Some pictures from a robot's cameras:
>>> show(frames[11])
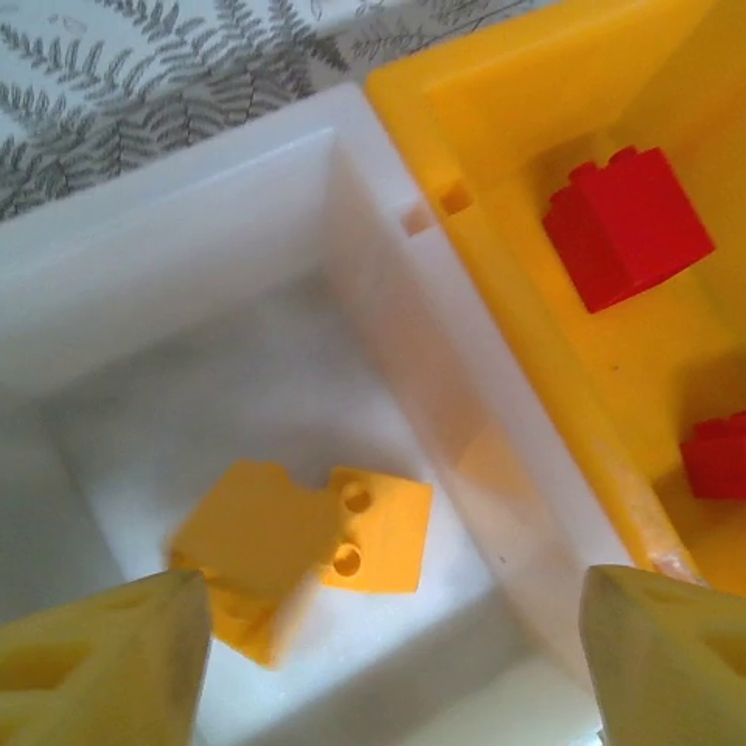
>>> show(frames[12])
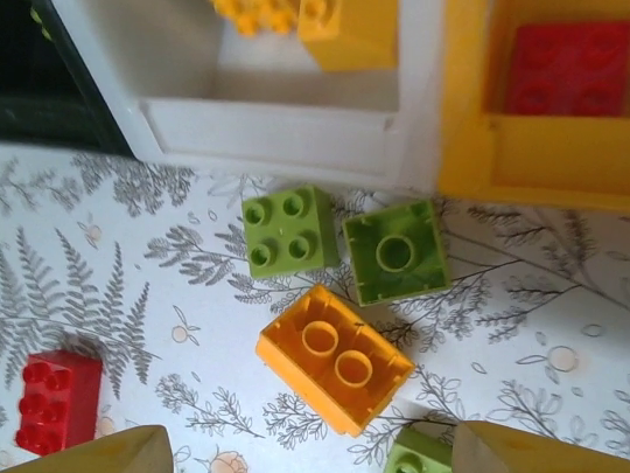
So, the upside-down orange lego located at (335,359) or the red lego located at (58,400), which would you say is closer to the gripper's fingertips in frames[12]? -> The upside-down orange lego
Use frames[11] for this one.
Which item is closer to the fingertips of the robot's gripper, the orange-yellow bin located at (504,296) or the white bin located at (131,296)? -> The orange-yellow bin
